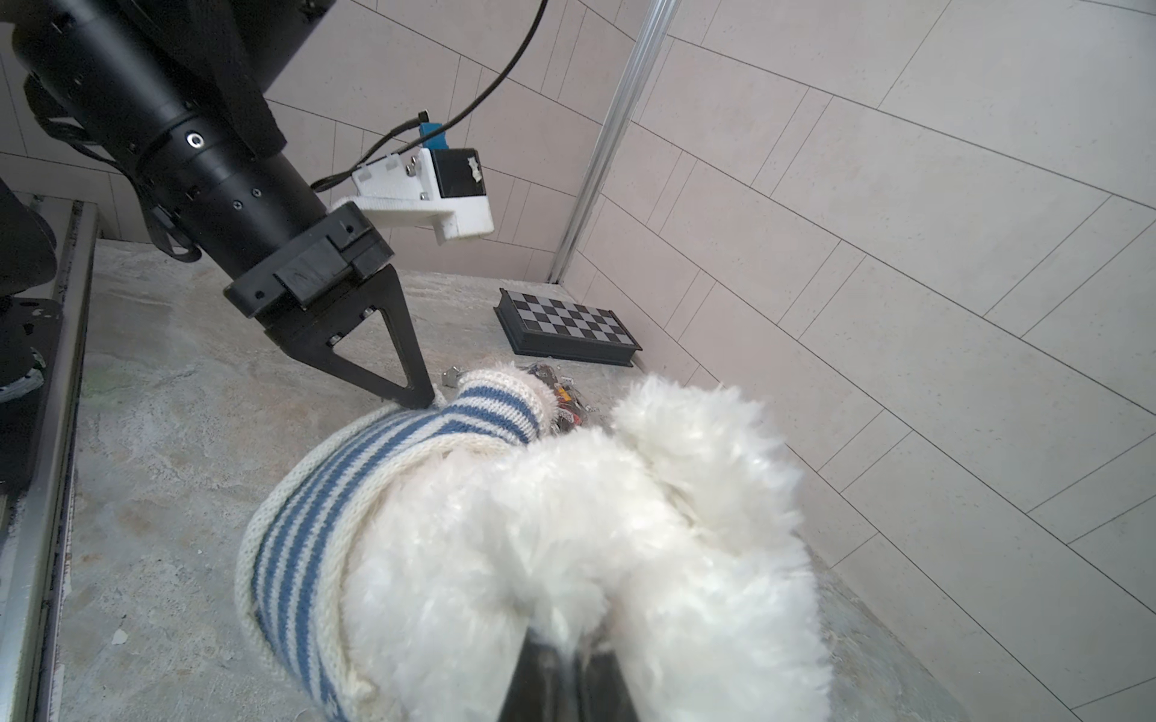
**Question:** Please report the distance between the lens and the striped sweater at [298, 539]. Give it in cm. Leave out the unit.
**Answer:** 12.8

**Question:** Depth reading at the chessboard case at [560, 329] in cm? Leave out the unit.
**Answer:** 66.6

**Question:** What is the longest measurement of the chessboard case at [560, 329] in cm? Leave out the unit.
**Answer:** 25.9

